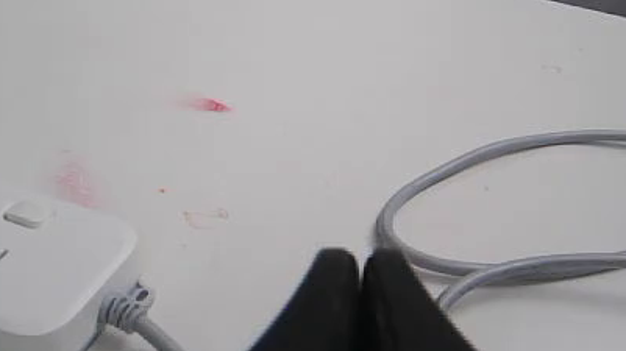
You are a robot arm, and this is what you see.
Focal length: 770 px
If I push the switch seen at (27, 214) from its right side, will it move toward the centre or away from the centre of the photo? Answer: Away from the centre.
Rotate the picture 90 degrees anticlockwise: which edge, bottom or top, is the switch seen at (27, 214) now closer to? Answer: Bottom.
